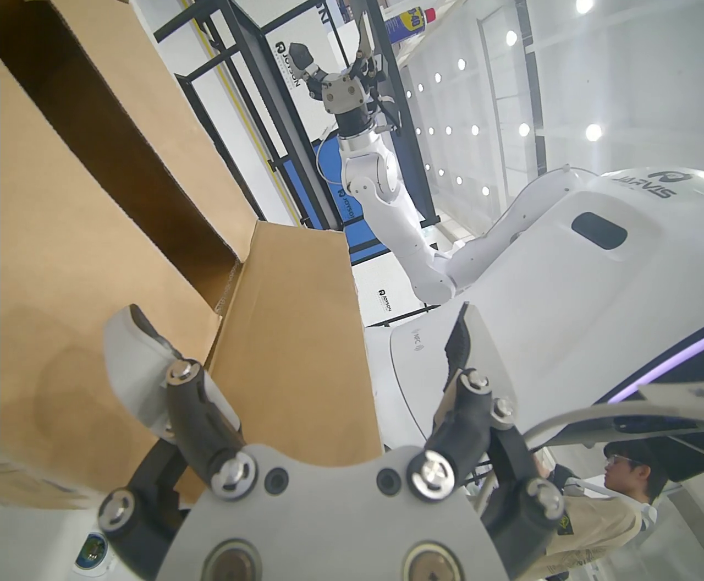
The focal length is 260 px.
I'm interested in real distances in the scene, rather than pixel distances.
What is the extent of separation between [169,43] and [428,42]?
17.093 ft

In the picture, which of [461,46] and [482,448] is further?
[461,46]

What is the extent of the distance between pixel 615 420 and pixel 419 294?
0.46m

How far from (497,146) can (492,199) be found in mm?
1043

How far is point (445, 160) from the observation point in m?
5.83

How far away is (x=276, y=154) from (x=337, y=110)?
2808mm

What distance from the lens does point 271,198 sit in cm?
265.4

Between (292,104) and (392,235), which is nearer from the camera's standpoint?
(392,235)

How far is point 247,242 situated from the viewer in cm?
28.5

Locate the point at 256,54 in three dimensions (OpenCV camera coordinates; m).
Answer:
(-0.231, -0.697, 0.723)

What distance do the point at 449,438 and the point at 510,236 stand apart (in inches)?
21.69

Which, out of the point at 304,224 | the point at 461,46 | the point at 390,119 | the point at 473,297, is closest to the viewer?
the point at 473,297

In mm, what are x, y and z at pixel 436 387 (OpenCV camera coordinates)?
(120, 109, 312)

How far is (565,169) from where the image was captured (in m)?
0.42

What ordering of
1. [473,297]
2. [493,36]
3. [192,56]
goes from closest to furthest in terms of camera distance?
1. [473,297]
2. [192,56]
3. [493,36]

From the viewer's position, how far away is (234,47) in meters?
0.90

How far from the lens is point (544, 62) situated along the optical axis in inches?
136.41

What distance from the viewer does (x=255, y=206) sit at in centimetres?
123.2

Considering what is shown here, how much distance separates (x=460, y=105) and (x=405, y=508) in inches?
264.53

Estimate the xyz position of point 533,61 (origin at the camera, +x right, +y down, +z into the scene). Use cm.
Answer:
(292.0, -347.0, 355.0)

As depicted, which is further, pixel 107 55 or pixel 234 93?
pixel 234 93

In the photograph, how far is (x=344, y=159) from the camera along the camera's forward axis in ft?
1.63

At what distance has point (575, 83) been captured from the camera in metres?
3.27
